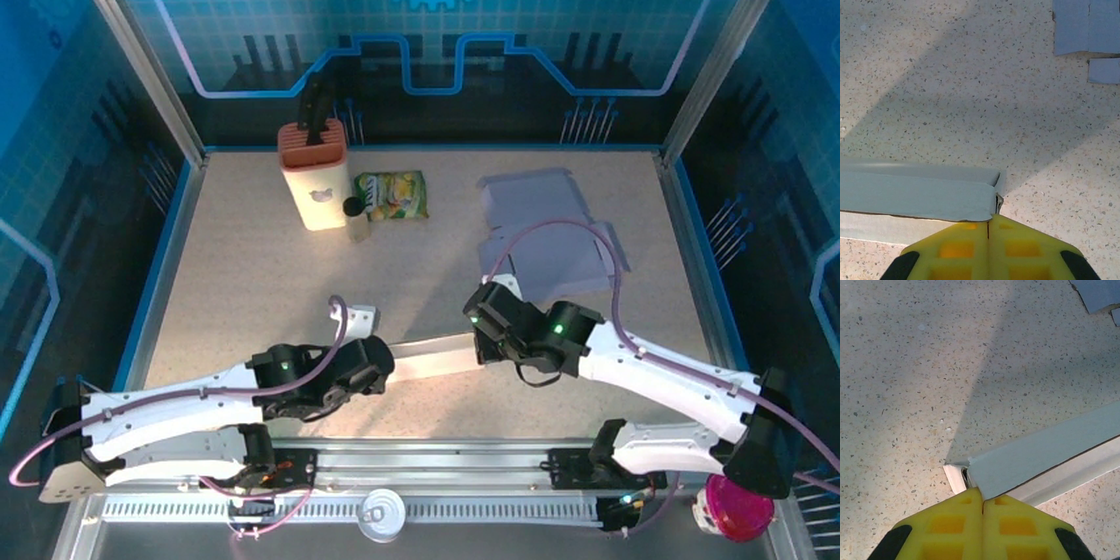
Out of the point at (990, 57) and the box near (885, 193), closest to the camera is the box near (885, 193).
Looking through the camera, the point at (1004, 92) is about 23.9 centimetres away.
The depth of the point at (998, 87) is 24.1 centimetres.
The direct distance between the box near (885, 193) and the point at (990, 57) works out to 18.4 centimetres.
